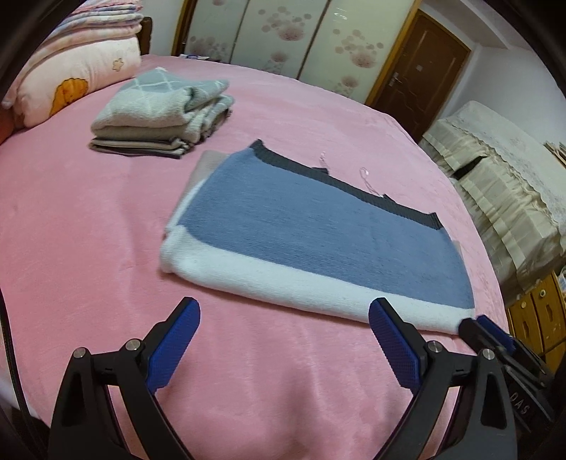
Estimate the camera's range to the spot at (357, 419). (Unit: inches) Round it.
~5in
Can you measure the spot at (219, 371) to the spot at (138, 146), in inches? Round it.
~14in
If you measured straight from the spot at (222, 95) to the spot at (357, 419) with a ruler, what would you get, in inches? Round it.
~23in
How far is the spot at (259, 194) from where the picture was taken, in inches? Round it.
~10in
